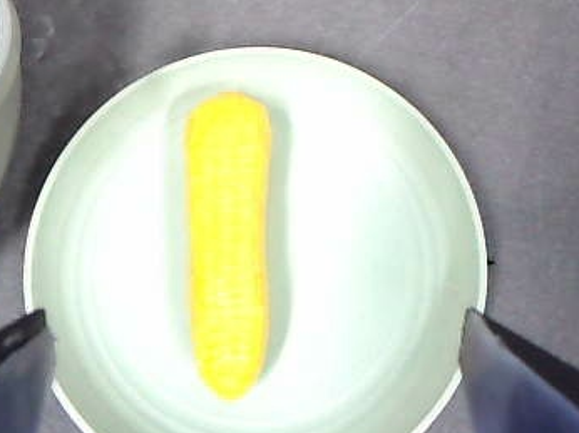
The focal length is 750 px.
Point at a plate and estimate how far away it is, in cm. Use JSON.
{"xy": [379, 204], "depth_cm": 35.3}
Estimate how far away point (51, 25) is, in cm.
39.5
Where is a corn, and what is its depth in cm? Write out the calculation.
Position in the image: (226, 246)
Edge pixels: (228, 92), (228, 400)
Apparent span = 400 - 92 = 308 px
Actual span ≈ 13.4 cm
Distance from the camera = focal length × actual span / apparent span = 750 × 13.4 / 308 = 32.6 cm
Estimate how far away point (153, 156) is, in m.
0.363
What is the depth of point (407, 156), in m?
0.351
